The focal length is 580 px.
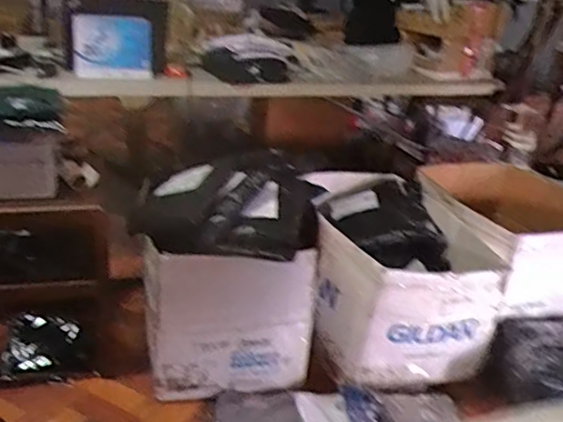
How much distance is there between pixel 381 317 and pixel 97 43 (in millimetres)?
1195

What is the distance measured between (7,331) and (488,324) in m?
1.49

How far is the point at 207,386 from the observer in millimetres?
1668

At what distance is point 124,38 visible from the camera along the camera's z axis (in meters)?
1.85

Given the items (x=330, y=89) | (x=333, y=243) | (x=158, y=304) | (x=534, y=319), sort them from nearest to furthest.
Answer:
(x=158, y=304) < (x=333, y=243) < (x=534, y=319) < (x=330, y=89)

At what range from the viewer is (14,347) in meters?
1.78

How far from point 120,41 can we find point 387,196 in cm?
106.2

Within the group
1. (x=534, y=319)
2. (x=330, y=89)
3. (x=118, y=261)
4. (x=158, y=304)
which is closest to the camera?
(x=158, y=304)

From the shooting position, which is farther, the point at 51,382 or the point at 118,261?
the point at 118,261

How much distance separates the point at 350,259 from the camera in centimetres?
170.3

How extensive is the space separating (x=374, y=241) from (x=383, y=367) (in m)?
0.40

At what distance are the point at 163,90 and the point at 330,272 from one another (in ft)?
2.74

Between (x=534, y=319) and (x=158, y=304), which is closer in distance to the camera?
(x=158, y=304)

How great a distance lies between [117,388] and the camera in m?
1.68

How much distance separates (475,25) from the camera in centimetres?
233.1

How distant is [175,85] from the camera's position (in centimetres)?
192.8

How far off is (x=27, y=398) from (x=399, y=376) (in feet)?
3.52

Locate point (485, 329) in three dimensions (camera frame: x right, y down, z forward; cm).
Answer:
(61.7, 36.0, 176.4)

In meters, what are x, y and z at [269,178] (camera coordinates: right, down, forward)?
(-0.036, -0.094, 1.693)

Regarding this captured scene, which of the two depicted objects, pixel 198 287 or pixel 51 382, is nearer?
pixel 198 287

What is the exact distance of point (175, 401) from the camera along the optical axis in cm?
164.5

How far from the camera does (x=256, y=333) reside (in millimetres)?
1613

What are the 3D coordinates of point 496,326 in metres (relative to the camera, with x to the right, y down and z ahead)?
(0.665, 0.360, 1.804)
